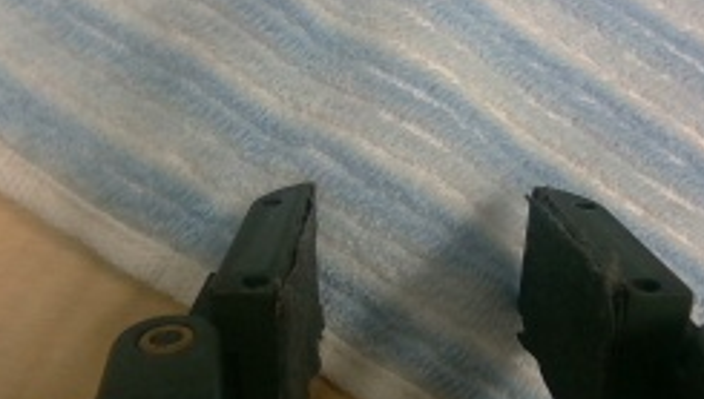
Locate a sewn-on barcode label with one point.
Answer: can't see any sewn-on barcode label
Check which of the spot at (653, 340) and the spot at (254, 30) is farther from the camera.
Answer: spot at (254, 30)
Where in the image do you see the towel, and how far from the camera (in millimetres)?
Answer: (475, 47), 128 mm
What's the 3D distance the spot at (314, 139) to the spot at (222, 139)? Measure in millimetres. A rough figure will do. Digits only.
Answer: 18
